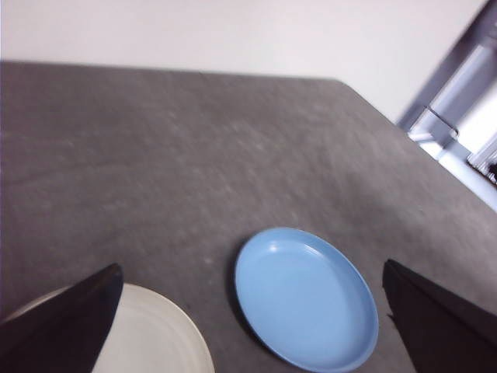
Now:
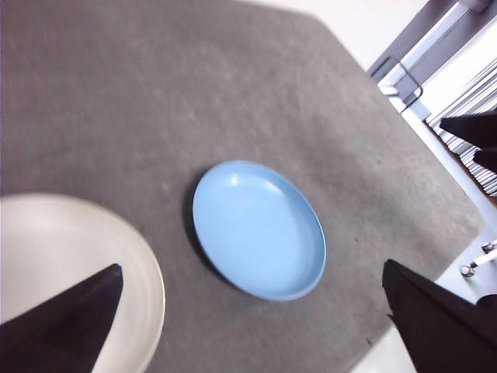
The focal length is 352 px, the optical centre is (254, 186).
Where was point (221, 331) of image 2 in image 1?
out of view
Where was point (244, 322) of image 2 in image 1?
out of view
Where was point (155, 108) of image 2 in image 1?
[195, 185]
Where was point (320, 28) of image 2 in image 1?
[343, 89]
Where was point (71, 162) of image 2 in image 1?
[122, 246]
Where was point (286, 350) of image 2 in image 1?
out of view
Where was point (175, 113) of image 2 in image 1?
[213, 188]
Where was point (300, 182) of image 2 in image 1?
[340, 242]
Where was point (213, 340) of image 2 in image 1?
out of view
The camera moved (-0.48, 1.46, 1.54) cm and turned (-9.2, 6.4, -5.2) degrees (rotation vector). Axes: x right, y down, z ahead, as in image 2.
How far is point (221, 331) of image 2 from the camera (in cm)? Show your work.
Same point in image 1: out of view, so can't triangulate
Depth by eye ~ 37.5 cm
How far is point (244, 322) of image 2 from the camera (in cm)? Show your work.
Same point in image 1: out of view, so can't triangulate
Depth by eye ~ 39.4 cm
